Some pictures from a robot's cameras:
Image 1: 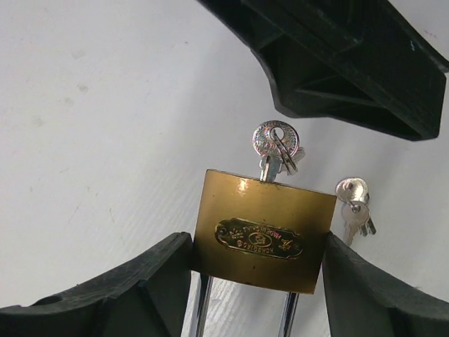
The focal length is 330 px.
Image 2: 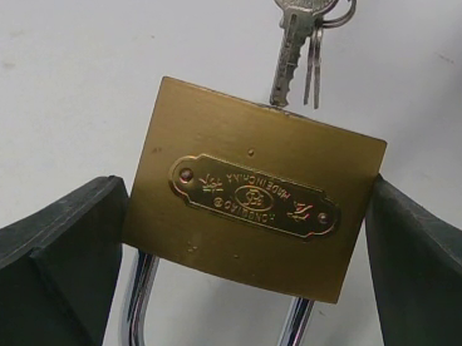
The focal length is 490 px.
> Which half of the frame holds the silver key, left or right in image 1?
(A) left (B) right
(B)
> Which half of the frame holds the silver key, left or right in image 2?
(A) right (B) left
(A)
